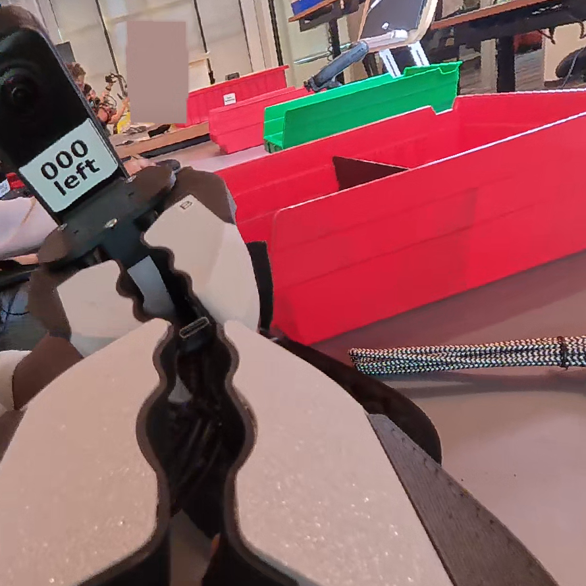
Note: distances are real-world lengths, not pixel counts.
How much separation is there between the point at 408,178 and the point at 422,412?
0.153 metres

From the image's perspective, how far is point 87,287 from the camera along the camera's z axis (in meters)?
0.194

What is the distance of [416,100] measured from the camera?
0.943 m

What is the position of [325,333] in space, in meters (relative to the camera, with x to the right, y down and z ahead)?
(0.019, 0.032, 0.384)

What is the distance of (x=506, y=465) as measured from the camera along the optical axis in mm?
252

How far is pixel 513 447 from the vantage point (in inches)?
10.36

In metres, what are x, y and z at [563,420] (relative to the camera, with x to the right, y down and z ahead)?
(0.125, 0.065, 0.277)

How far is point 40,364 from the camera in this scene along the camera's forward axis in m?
0.282

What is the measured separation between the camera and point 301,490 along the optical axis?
78 millimetres

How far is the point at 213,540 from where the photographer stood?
8.83 inches

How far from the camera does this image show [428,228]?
1.248ft

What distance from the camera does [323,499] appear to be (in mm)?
77

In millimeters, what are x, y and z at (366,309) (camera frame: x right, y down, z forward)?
(47, 15, 389)
